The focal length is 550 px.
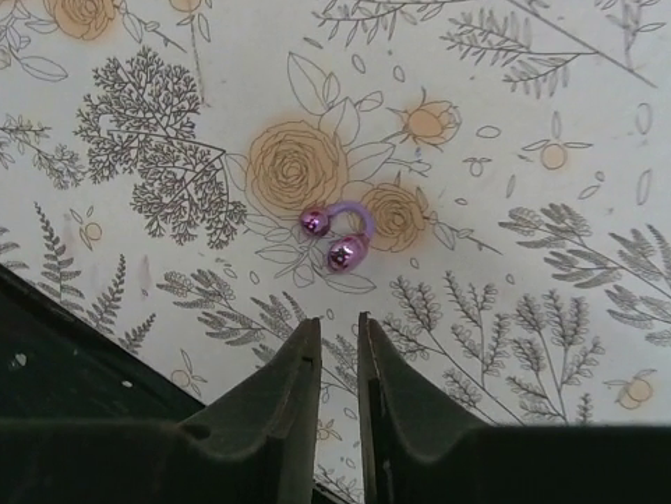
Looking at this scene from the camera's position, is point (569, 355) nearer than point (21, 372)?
Yes

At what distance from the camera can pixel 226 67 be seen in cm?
21.3

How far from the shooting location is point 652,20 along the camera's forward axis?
0.189 m

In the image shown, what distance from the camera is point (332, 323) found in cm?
22.6

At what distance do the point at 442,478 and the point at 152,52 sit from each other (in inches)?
8.41

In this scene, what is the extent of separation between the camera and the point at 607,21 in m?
0.191

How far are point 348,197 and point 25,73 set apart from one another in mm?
141

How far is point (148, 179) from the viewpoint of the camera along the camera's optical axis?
22.5 cm

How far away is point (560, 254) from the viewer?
208 millimetres

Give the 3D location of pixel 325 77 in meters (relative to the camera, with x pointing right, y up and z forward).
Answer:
(-0.004, 0.066, 0.208)

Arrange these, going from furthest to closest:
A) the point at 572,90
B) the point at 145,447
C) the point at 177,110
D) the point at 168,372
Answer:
the point at 168,372
the point at 177,110
the point at 572,90
the point at 145,447

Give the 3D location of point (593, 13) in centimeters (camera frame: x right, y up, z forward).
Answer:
(9.1, 8.4, 19.2)

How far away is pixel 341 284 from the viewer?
223 millimetres

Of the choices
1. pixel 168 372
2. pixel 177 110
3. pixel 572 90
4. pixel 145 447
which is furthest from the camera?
pixel 168 372

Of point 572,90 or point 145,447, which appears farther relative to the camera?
point 572,90

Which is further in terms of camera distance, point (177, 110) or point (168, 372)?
point (168, 372)

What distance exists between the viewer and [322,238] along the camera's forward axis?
22.0cm

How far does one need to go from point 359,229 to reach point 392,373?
0.120 m

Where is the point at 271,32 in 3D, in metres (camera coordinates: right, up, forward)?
(-0.024, 0.083, 0.208)

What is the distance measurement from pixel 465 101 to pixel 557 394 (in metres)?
0.122

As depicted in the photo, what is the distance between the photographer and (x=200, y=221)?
0.226 m

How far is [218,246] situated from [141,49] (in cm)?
8.3

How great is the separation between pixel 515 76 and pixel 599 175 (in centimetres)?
4.8
